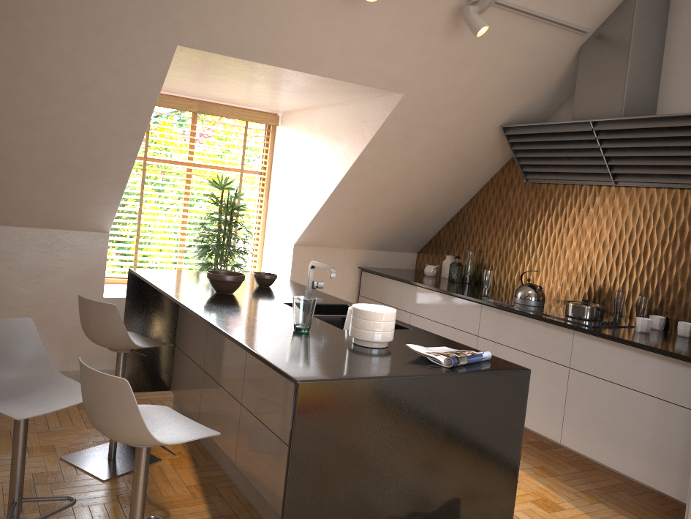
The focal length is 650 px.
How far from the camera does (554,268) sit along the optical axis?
457cm

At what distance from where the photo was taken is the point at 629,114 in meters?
3.82

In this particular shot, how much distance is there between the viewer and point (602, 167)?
13.5 feet

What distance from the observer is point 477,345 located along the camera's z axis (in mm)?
4341

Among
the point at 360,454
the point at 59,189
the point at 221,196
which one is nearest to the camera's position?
the point at 360,454

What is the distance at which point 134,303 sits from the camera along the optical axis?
4114 millimetres

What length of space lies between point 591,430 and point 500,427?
1.36 m

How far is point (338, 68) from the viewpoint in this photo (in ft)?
12.2

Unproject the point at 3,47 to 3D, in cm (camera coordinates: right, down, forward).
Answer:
(-166, -103, 308)

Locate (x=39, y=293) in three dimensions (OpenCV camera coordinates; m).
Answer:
(-2.08, 0.23, 4.39)

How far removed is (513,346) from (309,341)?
6.31ft

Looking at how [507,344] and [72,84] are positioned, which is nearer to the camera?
[72,84]

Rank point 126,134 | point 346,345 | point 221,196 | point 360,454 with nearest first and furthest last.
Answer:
point 360,454, point 346,345, point 126,134, point 221,196

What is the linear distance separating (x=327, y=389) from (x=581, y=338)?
2.08 metres

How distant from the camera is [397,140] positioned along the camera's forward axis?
445 centimetres

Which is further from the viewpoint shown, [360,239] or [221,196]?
[360,239]

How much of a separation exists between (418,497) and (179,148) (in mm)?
3821

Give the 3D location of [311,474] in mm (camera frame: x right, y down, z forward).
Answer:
(-108, 673, 2069)

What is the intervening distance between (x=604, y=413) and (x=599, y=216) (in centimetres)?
138

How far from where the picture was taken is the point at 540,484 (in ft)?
12.4

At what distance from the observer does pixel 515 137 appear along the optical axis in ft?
14.9

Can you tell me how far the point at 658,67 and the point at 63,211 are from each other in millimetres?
3862

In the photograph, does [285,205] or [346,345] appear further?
[285,205]
